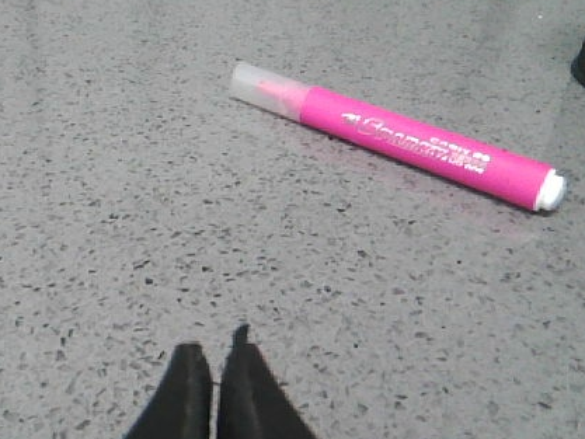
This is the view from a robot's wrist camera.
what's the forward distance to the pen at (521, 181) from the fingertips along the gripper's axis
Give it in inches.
4.8

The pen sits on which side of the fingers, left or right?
right

